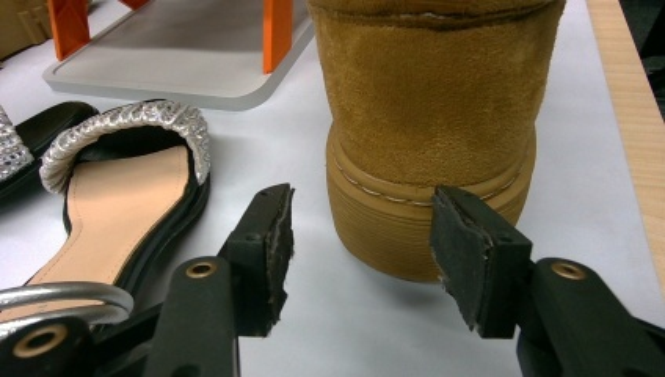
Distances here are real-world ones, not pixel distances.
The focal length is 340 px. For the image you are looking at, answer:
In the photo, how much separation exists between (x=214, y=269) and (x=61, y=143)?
176 millimetres

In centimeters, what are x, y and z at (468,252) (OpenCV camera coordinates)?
(3.1, 1.4, 7.7)

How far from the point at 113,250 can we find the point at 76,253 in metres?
0.02

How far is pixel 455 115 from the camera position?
3.88 inches

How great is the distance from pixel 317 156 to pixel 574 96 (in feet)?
0.53

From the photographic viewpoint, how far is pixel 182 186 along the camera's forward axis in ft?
0.60

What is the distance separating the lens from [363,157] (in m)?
0.12

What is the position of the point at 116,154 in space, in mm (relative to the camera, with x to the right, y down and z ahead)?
(-135, -21, 213)

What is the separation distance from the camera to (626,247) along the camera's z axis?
143 millimetres

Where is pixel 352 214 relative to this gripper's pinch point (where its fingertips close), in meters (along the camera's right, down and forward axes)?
(-0.001, 0.004, 0.022)

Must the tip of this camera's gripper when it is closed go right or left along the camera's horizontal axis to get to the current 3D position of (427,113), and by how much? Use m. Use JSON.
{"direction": "right", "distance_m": 0.019}

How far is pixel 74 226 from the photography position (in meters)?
0.17

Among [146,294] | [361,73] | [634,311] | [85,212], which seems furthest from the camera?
[85,212]

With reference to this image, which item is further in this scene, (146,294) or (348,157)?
(146,294)

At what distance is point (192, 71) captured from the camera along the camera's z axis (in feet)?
0.92

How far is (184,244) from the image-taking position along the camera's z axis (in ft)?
0.59

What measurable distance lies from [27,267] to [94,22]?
1.177 ft

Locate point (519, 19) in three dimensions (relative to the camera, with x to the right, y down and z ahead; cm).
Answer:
(4.6, -4.1, 8.3)

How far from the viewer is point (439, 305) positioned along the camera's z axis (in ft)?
0.46

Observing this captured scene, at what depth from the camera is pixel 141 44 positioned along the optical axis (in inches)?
13.00

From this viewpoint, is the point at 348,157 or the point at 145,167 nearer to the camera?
the point at 348,157

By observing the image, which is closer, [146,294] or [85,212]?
[146,294]

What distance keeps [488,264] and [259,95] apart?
211 millimetres

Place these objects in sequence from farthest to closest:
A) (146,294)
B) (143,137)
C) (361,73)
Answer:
(143,137)
(146,294)
(361,73)

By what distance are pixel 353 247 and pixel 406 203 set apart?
0.04 metres

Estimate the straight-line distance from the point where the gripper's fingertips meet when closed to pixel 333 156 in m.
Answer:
0.03

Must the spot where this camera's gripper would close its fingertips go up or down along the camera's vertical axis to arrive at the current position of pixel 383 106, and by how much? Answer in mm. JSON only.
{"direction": "up", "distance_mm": 31}
